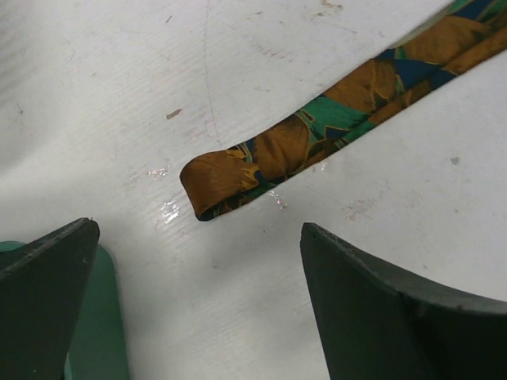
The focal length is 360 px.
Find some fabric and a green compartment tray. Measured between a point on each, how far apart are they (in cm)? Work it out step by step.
Fabric: at (495, 16), depth ≈ 21.0 cm
Green compartment tray: at (96, 359), depth ≈ 20.4 cm
Offset in the image plane ≈ 31.2 cm
Depth offset = 21.0 − 20.4 = 0.6 cm
Distance = √(offset in the image plane² + depth offset²) = √(31.2² + 0.6²) = 31.2 cm
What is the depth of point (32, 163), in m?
0.27
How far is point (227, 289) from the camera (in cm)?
24.6
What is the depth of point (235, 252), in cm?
24.5
